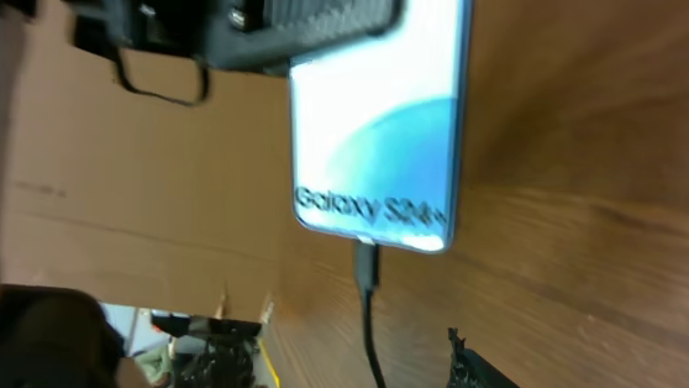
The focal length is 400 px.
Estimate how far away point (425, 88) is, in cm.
14.1
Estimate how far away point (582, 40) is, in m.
0.33
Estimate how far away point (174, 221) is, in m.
0.81
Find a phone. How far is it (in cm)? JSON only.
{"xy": [378, 94], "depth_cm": 15.2}
